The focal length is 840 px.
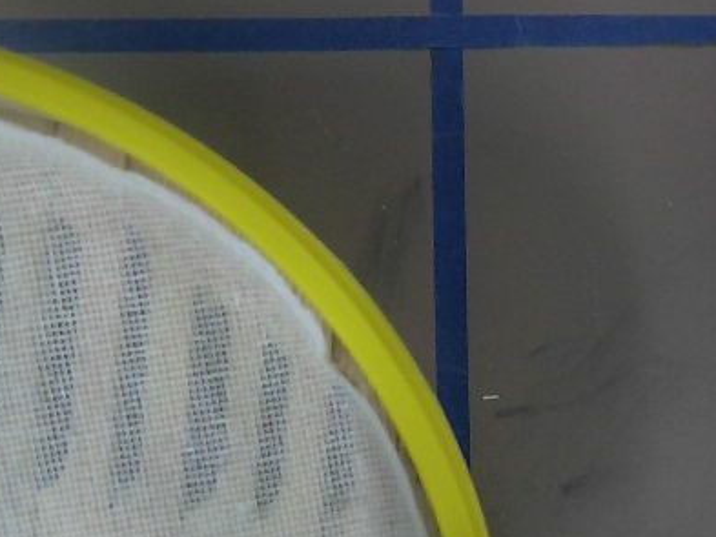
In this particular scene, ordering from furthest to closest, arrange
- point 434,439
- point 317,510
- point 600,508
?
point 600,508 > point 317,510 > point 434,439

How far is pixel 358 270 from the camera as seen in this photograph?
26.1 cm

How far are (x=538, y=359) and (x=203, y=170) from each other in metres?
0.157

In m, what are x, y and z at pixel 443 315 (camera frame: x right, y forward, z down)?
(0.027, 0.260, 0.015)

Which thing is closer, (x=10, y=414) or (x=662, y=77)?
(x=10, y=414)

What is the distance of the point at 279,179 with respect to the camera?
262 mm

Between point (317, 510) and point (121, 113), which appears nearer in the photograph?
point (121, 113)

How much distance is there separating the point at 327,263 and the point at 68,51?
0.543 ft

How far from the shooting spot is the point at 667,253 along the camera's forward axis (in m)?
0.261

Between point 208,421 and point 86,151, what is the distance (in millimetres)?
56

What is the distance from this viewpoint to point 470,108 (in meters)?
0.263

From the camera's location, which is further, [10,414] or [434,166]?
[434,166]

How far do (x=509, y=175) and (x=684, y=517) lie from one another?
4.83 inches

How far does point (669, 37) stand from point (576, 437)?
0.130 m

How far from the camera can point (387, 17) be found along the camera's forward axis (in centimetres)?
26.4

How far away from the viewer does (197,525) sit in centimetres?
17.1

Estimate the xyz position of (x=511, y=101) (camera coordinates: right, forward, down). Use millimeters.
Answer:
(48, 263, -52)

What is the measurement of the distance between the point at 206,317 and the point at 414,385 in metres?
0.052

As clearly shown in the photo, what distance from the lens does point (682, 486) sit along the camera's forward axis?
258 mm

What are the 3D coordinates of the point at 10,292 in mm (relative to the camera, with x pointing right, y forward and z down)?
(-68, 171, 5)

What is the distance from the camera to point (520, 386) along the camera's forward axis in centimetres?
25.9

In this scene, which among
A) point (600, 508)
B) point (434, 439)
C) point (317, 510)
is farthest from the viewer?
point (600, 508)

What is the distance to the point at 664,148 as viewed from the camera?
26.2cm
